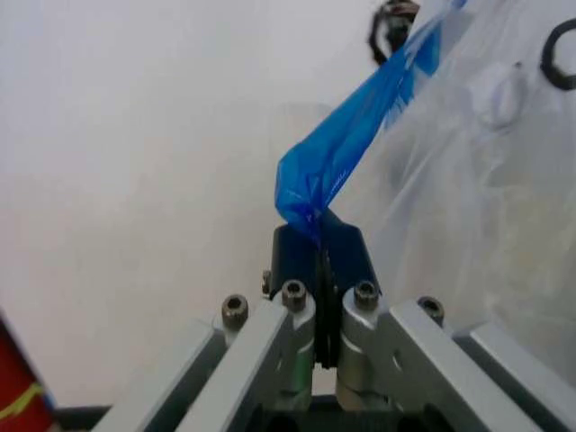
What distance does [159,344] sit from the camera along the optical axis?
53.5 cm

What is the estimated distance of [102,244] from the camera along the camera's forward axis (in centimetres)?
46.2

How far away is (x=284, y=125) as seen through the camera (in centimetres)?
38.1

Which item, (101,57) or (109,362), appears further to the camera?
(109,362)

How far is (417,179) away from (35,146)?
533 millimetres

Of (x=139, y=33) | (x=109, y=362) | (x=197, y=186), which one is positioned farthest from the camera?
(x=109, y=362)

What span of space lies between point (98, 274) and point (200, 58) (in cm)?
32.8

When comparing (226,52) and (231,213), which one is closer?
(226,52)

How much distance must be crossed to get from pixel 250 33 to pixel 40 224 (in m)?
0.399

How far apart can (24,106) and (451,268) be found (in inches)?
24.70

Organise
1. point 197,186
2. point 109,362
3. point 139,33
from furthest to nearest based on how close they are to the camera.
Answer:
point 109,362
point 197,186
point 139,33

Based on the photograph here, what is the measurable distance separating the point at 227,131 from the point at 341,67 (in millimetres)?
158

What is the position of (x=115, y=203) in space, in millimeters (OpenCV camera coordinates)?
(-255, -16, 434)

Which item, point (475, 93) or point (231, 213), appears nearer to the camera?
point (475, 93)

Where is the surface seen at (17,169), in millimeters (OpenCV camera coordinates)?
(-390, -53, 420)

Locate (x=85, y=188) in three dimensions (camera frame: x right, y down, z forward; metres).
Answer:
(-0.297, -0.033, 0.427)

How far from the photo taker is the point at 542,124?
35.7cm

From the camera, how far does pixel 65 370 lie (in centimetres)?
57.8

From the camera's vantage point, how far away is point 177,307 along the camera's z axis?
0.503 metres

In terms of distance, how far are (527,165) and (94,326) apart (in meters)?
0.710

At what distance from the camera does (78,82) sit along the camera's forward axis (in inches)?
14.61

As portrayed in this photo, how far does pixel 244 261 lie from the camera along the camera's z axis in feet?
1.512

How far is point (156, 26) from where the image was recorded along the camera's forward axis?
344 millimetres
